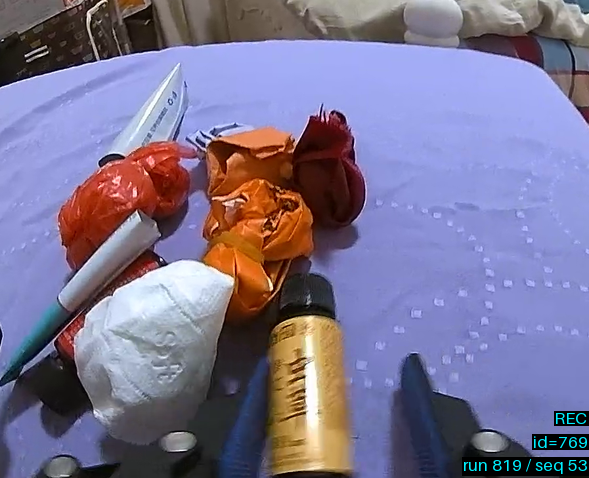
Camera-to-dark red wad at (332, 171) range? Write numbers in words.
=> sixteen centimetres
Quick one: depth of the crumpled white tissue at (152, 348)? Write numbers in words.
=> ten centimetres
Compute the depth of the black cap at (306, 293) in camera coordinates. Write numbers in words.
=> twelve centimetres
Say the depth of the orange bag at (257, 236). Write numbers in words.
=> thirteen centimetres
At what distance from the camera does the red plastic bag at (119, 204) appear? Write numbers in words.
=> fifteen centimetres
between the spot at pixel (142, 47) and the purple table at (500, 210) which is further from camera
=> the spot at pixel (142, 47)
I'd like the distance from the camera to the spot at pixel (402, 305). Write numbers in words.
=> fourteen centimetres
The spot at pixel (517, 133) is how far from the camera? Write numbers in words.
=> twenty-two centimetres
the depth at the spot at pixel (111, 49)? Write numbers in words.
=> one hundred twelve centimetres
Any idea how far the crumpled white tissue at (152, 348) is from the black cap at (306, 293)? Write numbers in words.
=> five centimetres
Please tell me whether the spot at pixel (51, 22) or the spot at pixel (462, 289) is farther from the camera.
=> the spot at pixel (51, 22)
